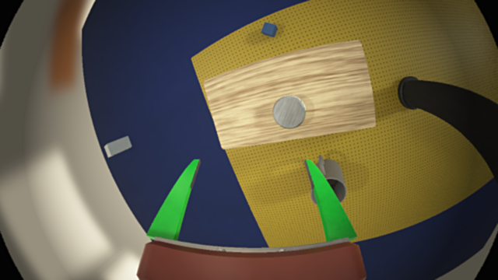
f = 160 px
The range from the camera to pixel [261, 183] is 53 cm.
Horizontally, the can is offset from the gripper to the right.
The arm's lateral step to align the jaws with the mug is 19 cm to the right.
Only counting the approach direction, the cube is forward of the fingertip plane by 33 cm.
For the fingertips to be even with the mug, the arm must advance 12 cm.
